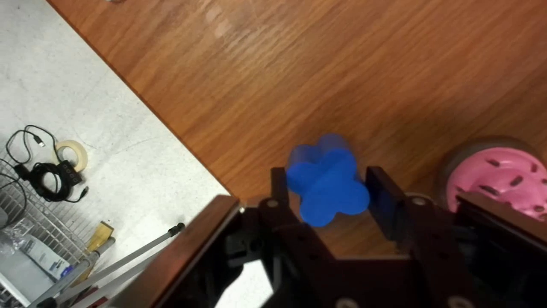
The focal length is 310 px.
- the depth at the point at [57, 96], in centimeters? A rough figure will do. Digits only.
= 99
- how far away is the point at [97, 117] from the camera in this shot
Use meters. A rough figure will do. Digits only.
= 0.99
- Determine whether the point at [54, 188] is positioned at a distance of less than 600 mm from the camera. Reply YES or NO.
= NO
